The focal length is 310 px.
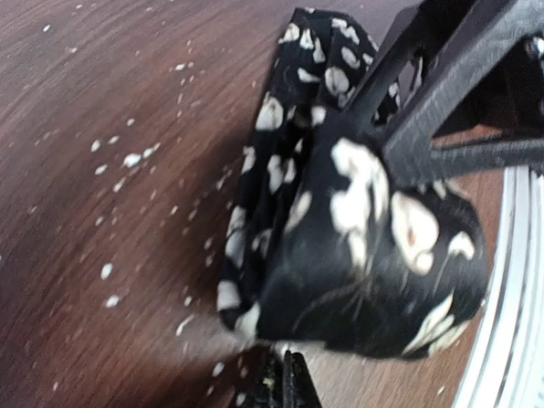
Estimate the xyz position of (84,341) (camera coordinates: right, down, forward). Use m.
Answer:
(-0.059, 0.043, 0.078)

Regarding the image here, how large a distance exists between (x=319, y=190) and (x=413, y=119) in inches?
1.41

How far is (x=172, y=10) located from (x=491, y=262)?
234 mm

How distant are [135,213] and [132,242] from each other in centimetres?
1.0

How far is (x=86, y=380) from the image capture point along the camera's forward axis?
7.4 cm

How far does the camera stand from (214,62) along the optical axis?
0.424 ft

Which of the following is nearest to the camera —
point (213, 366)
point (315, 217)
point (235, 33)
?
point (315, 217)

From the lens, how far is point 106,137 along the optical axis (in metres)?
0.101

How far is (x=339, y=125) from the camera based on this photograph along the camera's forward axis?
0.073 metres

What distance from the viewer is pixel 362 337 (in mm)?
66

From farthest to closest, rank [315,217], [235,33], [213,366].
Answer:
[235,33]
[213,366]
[315,217]

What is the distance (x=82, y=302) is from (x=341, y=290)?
3.10 inches

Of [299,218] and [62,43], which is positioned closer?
[299,218]

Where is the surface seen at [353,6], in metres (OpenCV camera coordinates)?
(0.060, -0.148, 0.193)

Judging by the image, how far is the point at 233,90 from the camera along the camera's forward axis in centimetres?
12.8

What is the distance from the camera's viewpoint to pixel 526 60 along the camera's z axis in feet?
0.215

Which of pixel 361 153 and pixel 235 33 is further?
pixel 235 33

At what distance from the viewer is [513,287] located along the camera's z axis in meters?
0.157

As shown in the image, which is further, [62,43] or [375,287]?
[62,43]

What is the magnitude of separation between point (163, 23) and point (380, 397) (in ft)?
0.645

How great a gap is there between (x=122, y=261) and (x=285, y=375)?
0.061 m

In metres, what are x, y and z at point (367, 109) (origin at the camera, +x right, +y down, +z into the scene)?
(0.038, -0.038, 0.116)

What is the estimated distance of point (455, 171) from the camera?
8.0cm
